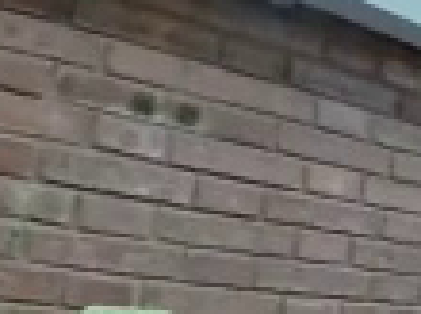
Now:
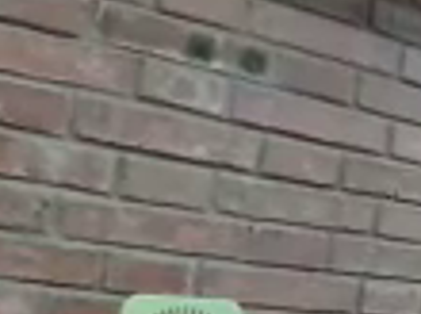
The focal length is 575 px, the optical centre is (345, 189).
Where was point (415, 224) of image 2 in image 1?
[329, 248]
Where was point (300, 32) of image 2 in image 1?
[227, 89]
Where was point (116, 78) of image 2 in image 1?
[74, 130]
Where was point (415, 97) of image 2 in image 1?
[328, 141]
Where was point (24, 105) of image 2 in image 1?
out of view
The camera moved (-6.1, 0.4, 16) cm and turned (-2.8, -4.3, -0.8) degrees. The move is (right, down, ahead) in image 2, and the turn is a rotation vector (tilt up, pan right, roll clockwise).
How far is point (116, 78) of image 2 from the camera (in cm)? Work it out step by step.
Match in image 1: (74, 130)
Lens distortion: too large to triangulate
Depth ≈ 67.4 cm
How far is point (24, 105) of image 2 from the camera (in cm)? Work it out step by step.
Match in image 1: out of view, so can't triangulate
Depth ≈ 62.7 cm
